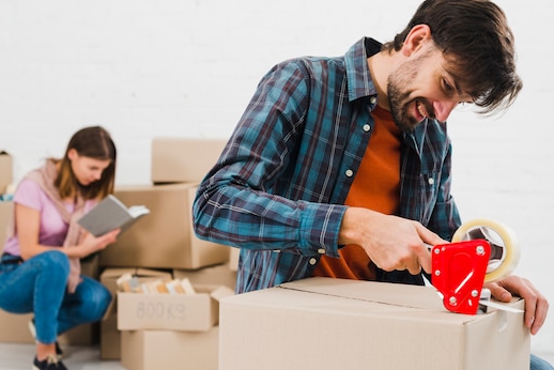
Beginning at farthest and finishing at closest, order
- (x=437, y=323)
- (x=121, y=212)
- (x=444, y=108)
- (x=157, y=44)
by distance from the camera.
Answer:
(x=157, y=44) → (x=121, y=212) → (x=444, y=108) → (x=437, y=323)

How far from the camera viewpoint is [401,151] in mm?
1441

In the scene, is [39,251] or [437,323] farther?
[39,251]

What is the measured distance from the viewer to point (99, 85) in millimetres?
3845

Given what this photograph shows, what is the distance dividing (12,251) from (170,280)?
0.61 metres

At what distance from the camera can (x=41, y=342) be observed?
3.09m

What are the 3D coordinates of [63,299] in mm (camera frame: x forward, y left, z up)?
(3215, 813, -438)

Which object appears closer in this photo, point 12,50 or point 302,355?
point 302,355

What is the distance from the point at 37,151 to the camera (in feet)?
12.8

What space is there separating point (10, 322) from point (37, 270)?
0.60 meters

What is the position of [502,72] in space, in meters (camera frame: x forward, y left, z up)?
(1.19, -0.32, 0.16)

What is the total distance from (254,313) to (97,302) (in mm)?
2288

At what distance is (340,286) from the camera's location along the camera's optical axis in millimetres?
1195

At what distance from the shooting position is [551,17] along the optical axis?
11.5 feet

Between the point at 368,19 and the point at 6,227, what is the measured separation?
5.74ft

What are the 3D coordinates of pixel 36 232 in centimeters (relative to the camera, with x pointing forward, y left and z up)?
(316, 90, -18)

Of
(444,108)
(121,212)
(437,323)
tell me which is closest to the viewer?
(437,323)

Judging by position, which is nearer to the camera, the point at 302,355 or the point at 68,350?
the point at 302,355

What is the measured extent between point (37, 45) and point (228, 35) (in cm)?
90

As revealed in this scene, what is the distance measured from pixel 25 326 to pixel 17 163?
797 mm

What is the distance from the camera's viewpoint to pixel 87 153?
316cm

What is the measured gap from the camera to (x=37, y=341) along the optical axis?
3096 millimetres

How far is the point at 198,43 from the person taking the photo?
377cm
